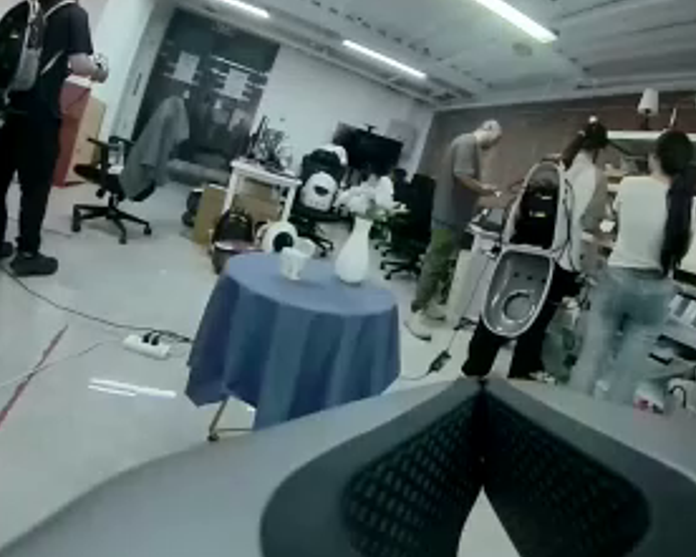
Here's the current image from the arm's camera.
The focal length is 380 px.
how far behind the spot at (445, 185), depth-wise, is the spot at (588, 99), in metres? It's 0.46 m farther away.
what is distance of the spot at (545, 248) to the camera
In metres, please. Somewhere near 1.79 m.
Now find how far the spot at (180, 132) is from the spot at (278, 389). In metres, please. I'd say 2.61 m.
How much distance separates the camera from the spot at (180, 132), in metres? Estimated at 2.86 m.
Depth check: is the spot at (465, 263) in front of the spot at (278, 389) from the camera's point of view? no
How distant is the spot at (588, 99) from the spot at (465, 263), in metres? Looks like 2.33 m.
